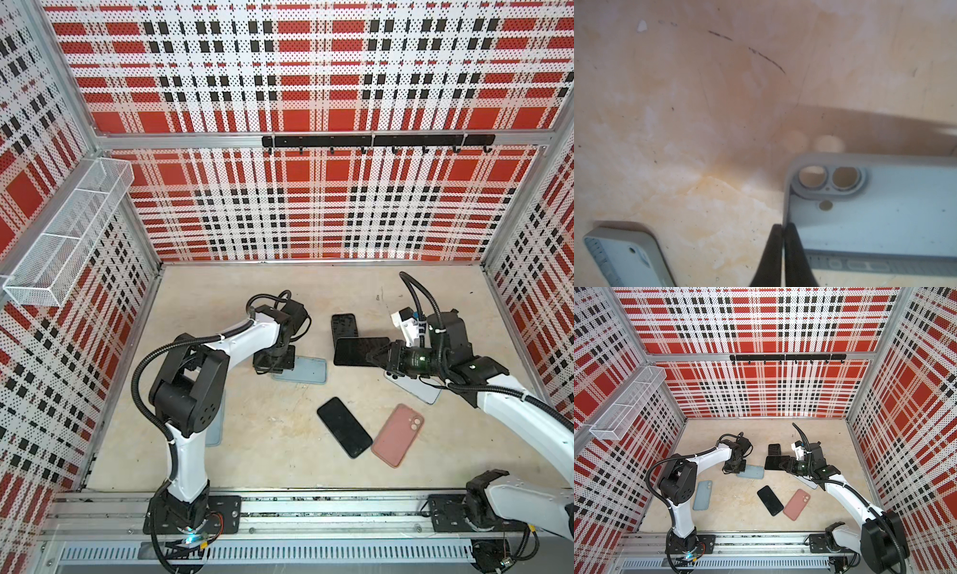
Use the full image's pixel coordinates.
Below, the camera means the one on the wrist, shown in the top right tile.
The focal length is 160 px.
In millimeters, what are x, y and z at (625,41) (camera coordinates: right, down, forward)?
(-84, -58, 107)

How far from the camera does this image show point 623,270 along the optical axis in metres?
0.187

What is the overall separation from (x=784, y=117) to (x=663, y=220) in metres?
0.141

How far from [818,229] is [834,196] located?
2.6cm

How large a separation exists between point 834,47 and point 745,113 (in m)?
0.060

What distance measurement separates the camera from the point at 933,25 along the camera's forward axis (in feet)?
0.213

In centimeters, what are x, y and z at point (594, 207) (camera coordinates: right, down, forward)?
(-15.8, 5.6, 17.2)

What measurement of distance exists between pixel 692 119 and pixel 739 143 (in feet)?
0.114

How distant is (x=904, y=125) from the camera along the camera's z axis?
0.265 ft

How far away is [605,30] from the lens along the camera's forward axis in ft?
0.355

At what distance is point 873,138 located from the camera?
0.087 meters

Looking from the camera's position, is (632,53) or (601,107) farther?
(601,107)

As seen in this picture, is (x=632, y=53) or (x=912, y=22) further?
(x=632, y=53)

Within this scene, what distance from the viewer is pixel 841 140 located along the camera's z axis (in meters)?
0.092

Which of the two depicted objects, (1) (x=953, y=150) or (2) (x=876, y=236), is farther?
(2) (x=876, y=236)

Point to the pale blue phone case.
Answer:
(910,211)

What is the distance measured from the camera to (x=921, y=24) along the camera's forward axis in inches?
2.60

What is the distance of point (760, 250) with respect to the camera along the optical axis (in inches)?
5.48
